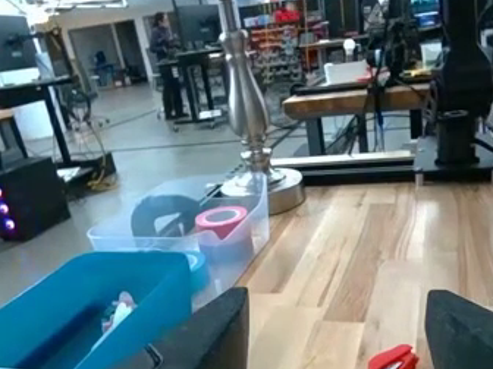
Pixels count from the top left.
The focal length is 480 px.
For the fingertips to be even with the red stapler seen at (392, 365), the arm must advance 201 mm.
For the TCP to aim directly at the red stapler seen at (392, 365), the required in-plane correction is 59 mm to the right and 153 mm down.
